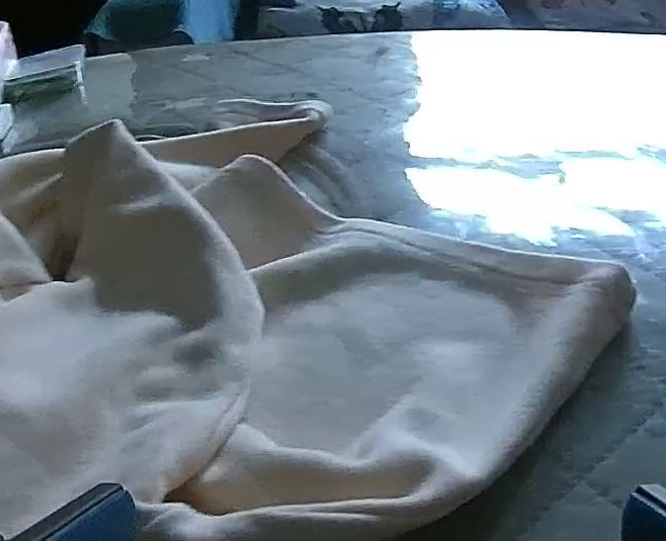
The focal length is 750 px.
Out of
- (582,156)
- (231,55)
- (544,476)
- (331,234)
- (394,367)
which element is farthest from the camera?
(231,55)

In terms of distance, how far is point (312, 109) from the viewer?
46.0 cm

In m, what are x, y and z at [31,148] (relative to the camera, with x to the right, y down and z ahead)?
(-0.206, -0.085, 0.480)

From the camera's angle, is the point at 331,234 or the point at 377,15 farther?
the point at 377,15

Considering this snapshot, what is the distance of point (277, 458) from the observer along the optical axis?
0.197 metres

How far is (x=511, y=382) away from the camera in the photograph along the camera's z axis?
23.4cm

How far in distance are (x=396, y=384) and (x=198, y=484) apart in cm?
7.9

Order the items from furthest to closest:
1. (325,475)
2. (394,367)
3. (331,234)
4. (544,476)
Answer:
(331,234)
(394,367)
(544,476)
(325,475)

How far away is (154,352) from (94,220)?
0.079 m

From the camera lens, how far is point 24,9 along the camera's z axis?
237.4 centimetres

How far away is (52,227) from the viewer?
1.008 ft

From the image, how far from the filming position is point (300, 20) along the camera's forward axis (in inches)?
66.88

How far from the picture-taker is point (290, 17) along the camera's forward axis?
5.584 feet

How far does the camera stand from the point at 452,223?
34.6cm

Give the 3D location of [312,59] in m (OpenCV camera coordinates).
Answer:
(-0.017, -0.165, 0.573)

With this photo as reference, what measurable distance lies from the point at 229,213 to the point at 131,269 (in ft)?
0.204

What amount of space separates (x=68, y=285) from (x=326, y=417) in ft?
0.370

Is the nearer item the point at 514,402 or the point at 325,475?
the point at 325,475

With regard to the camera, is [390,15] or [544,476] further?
[390,15]

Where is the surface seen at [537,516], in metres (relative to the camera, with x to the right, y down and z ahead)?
(0.059, 0.071, 0.203)

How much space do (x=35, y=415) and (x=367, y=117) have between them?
309 mm

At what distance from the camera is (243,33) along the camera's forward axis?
1761 millimetres

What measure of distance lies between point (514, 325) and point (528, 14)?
5.673ft
